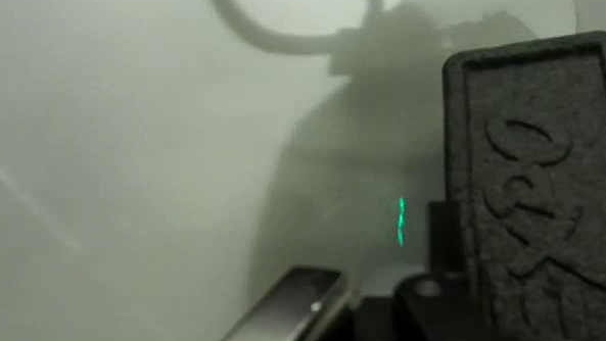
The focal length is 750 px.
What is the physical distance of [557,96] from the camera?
0.599 feet

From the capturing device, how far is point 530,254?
0.156m

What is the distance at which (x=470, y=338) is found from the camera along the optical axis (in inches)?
3.94

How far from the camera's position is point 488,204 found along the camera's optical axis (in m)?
0.167

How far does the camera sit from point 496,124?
0.181 meters

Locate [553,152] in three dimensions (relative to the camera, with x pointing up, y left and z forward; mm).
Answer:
(4, -59, 172)

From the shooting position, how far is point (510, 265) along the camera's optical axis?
0.156m

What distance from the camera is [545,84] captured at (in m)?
0.186

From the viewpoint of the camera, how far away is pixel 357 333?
0.390 ft

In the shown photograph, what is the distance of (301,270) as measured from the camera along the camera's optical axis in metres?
0.126
